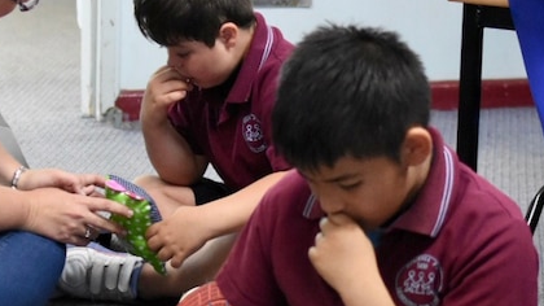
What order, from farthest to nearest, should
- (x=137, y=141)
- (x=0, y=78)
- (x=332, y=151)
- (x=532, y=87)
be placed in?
(x=0, y=78) → (x=137, y=141) → (x=532, y=87) → (x=332, y=151)

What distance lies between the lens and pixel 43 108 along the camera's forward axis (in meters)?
3.91

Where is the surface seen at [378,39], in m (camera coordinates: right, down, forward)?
(0.12, -0.12, 1.46)

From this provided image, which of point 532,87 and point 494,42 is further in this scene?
point 494,42

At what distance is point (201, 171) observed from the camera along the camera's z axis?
95.5 inches

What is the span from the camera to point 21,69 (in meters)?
4.49

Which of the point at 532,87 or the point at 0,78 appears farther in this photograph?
the point at 0,78

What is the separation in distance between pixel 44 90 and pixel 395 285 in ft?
9.21

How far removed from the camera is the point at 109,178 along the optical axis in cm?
229

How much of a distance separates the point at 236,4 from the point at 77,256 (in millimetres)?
572

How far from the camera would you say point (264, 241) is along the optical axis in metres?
1.56

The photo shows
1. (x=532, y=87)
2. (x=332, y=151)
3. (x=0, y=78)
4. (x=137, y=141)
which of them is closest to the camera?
(x=332, y=151)

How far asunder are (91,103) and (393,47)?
7.90ft

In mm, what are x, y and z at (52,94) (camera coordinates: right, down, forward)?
(-670, -180, 4101)

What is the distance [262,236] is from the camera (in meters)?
1.57

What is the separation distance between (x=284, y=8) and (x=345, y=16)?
7.2 inches

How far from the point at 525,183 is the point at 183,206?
4.00 feet

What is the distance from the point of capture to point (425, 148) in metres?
1.44

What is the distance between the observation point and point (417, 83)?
1447mm

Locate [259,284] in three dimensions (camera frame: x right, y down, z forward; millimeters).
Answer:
(-14, 154, 1567)

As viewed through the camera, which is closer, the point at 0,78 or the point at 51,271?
the point at 51,271

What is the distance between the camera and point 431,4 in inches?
153

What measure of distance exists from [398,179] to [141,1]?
0.77m
